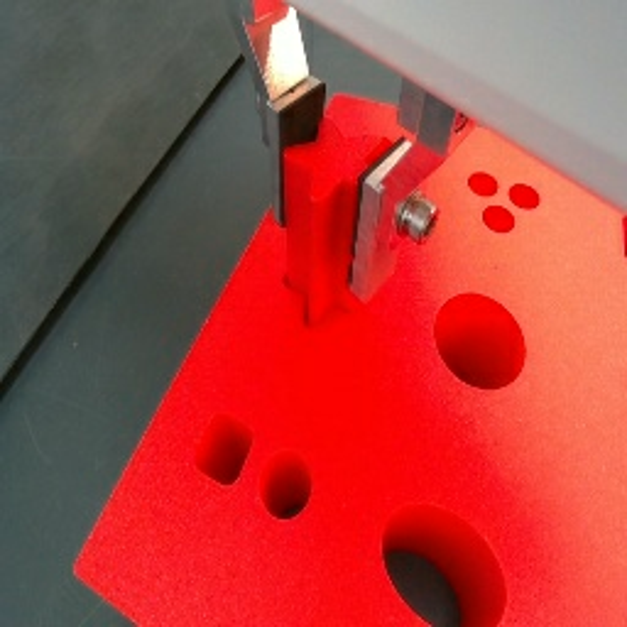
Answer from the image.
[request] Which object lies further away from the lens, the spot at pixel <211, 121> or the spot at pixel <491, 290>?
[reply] The spot at pixel <211, 121>
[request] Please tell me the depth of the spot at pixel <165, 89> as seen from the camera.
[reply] 298 mm
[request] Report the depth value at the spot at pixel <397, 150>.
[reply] 115 mm
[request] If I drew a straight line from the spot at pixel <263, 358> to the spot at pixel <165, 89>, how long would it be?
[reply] 225 mm
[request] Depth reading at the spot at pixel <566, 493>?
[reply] 124 mm
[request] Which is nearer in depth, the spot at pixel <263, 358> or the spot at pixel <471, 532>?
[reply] The spot at pixel <471, 532>
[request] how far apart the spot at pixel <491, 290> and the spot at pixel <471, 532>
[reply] 78 mm
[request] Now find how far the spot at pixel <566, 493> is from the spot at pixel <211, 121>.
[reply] 306 mm
